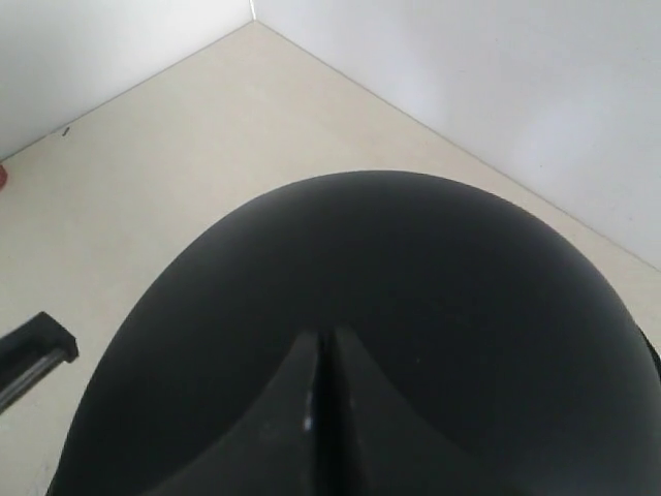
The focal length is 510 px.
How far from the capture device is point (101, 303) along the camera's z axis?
607mm

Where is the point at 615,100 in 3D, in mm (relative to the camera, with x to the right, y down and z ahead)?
(267, -118, 479)

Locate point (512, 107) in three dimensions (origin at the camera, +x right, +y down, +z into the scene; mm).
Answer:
(208, -135, 579)

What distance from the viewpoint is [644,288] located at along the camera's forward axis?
557 mm

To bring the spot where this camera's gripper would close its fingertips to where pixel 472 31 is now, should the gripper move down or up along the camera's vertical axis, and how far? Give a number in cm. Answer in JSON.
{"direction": "up", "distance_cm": 24.4}

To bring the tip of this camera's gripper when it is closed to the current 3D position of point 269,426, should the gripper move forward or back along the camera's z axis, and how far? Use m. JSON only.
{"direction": "back", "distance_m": 0.044}

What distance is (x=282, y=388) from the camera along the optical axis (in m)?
0.088

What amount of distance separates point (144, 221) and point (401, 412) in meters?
0.651

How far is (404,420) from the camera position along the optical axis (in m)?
0.078

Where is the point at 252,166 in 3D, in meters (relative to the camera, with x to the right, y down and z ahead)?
(-0.108, -0.085, 0.719)

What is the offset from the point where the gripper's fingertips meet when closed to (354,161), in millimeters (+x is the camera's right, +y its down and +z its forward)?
(36, -123, 585)

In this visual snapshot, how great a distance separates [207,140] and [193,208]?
0.131 m

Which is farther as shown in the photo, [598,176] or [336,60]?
[336,60]

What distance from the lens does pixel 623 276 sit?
0.568 meters

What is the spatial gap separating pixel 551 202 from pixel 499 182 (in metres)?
0.067

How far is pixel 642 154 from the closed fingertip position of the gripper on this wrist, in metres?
0.489

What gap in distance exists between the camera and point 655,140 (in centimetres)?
47.3

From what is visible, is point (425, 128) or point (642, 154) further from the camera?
point (425, 128)

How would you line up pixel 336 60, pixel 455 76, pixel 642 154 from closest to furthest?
pixel 642 154 < pixel 455 76 < pixel 336 60

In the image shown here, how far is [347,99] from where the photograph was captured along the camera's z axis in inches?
30.83

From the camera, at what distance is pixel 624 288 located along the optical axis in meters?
0.559

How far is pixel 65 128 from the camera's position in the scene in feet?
2.649

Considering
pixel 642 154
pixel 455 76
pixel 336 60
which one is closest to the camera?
pixel 642 154

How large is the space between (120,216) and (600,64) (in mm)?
587

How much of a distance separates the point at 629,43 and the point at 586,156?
0.139m

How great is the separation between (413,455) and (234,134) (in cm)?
73.1

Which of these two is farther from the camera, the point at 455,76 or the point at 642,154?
the point at 455,76
